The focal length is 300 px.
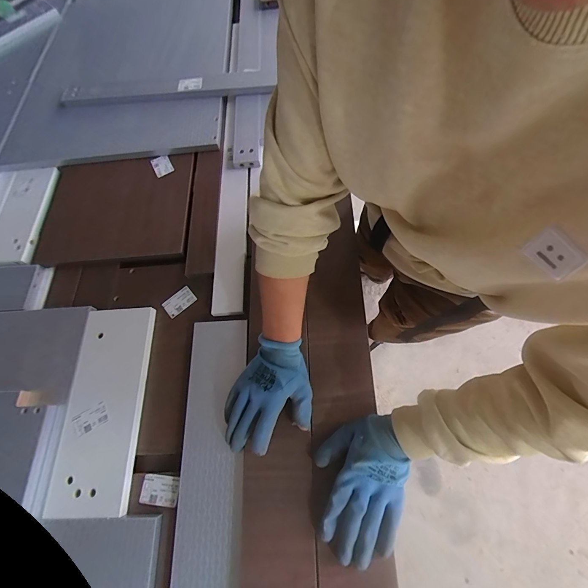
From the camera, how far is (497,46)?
6.05 inches

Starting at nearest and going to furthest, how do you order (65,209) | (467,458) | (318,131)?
1. (318,131)
2. (467,458)
3. (65,209)

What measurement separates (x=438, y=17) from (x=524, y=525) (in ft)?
4.845

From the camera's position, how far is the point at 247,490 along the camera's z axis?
441mm

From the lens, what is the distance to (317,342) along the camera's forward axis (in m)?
0.504

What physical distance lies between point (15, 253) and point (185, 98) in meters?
0.554

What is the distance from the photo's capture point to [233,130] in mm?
731

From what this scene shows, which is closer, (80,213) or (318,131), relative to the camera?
(318,131)

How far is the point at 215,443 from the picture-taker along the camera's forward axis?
18.93 inches

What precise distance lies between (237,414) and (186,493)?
14.4 centimetres

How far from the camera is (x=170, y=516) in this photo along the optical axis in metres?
0.467

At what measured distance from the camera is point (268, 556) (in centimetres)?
41.0

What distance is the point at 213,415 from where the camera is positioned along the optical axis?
497mm

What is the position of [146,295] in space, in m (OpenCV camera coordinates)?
(-0.298, 0.002, 0.612)

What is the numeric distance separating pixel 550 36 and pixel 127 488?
25.99 inches

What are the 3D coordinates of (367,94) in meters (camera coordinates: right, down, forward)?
(0.054, -0.145, 0.219)

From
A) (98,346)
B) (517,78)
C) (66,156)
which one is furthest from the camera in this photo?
(66,156)

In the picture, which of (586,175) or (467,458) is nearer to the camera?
(586,175)

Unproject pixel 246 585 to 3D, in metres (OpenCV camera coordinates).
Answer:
(-0.063, 0.386, 0.404)

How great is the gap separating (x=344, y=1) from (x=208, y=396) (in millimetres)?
504

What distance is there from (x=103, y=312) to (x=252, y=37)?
0.860 meters

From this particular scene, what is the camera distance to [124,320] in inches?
22.76

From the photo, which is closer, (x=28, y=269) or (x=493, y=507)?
(x=28, y=269)
